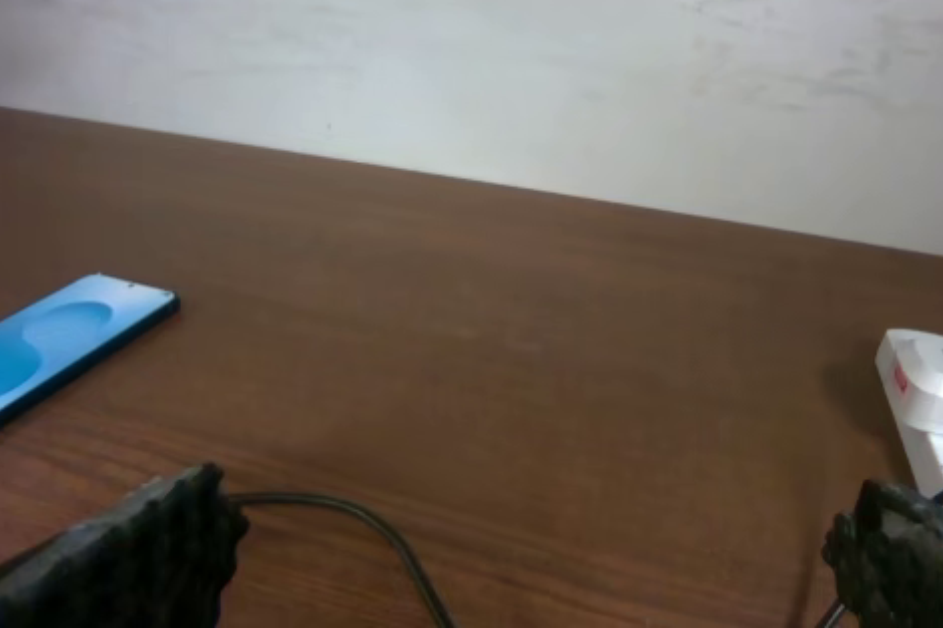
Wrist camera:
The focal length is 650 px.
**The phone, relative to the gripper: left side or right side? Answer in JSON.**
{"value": "left"}

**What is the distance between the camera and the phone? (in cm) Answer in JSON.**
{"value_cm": 35.1}

